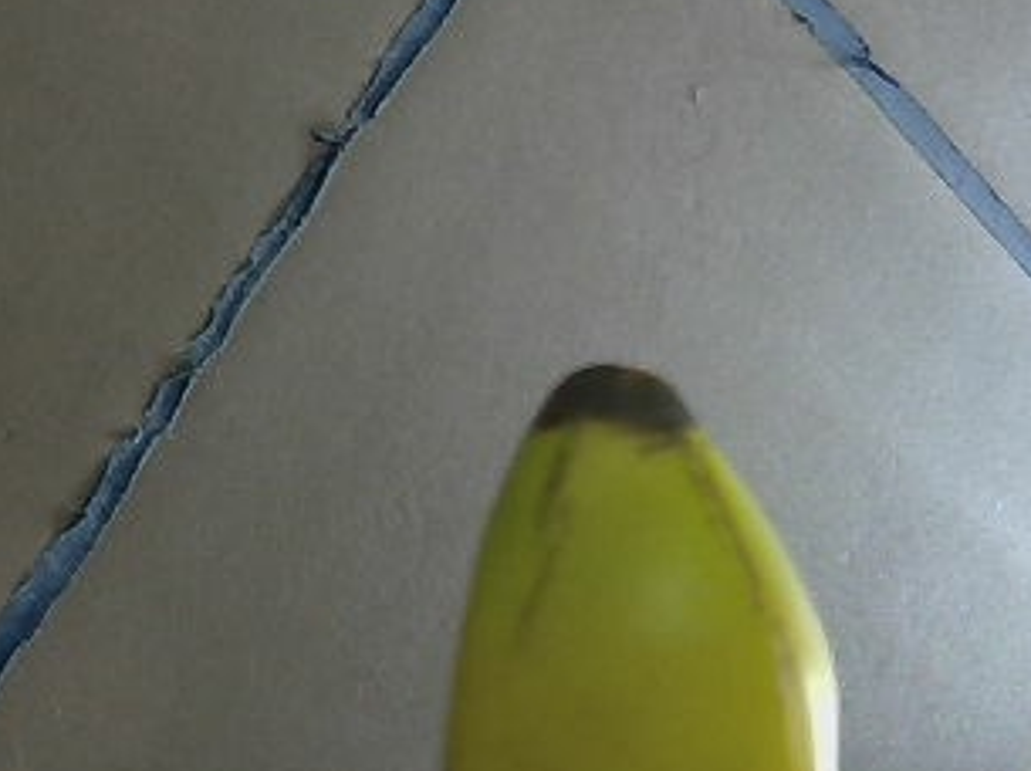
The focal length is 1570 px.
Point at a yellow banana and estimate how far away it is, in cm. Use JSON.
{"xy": [640, 715], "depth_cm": 12.1}
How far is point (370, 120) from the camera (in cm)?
36.1
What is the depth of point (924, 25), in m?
0.451
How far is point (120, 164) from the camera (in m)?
0.331
